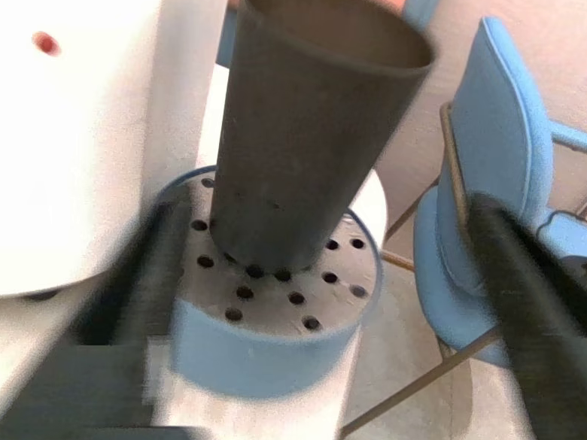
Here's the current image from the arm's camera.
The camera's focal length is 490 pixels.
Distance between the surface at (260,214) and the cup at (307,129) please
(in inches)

about 2.0 inches

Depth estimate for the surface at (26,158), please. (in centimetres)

about 19.9 centimetres

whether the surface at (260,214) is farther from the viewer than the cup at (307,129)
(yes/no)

yes

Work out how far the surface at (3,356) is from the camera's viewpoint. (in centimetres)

about 23.5 centimetres

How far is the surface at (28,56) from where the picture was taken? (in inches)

about 6.9 inches

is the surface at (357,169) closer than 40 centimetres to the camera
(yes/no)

yes

